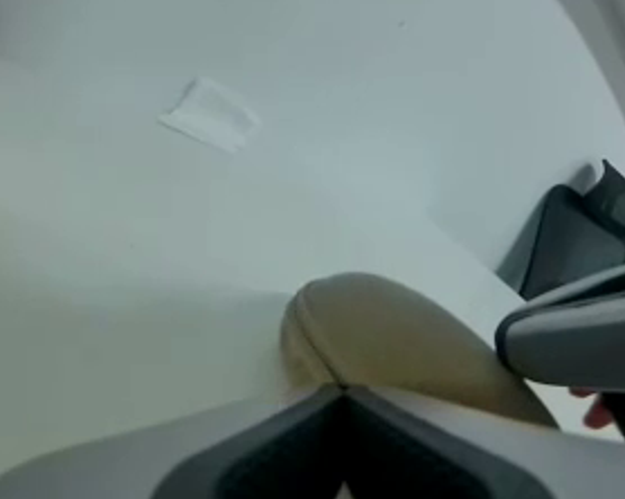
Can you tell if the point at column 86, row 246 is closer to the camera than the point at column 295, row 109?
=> yes
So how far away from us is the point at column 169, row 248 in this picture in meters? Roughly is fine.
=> 0.22
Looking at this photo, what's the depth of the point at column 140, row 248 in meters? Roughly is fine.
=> 0.21
